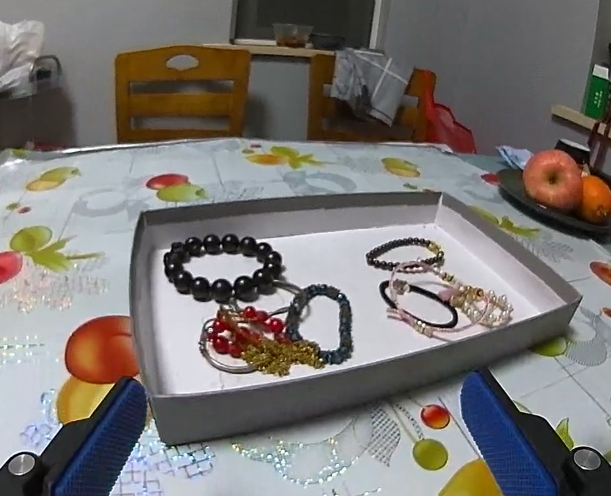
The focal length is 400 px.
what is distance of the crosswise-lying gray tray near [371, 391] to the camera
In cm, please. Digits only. 19.2
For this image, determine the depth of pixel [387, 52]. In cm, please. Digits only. 134.2
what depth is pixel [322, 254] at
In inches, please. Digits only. 13.1
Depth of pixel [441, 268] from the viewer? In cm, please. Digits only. 33.5
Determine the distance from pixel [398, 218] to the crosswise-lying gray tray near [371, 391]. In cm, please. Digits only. 23.0
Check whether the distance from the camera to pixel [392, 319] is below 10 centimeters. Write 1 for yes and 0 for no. 0
